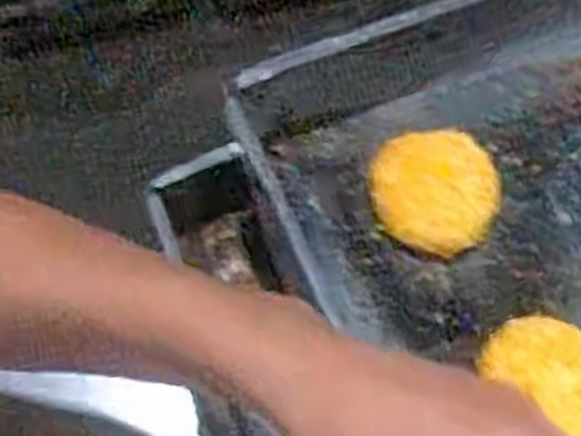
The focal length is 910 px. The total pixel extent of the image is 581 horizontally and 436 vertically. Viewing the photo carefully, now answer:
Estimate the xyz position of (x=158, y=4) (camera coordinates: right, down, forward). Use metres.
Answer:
(-0.058, -0.094, 0.403)

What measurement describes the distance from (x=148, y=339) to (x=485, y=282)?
20.9 centimetres

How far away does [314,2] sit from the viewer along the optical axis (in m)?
0.429

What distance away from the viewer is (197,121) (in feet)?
1.571

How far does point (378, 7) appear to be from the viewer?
449mm

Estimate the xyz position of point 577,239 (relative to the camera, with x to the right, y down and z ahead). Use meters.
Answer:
(0.151, 0.011, 0.482)

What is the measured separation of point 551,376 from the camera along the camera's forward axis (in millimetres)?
420

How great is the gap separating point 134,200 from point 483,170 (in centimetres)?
19.1

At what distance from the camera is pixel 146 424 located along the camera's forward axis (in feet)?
1.891

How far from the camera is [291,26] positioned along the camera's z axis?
43.9 cm

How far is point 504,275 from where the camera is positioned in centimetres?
46.9

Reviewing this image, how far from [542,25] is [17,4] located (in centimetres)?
29.7

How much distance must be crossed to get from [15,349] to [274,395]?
0.345 feet

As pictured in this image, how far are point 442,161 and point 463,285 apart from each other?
6.4 cm

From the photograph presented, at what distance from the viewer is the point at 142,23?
412mm

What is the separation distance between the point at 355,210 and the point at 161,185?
0.110 metres

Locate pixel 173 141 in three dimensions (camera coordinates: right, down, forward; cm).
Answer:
(-6.2, -4.1, 48.5)

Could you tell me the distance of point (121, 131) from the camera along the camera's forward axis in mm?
469
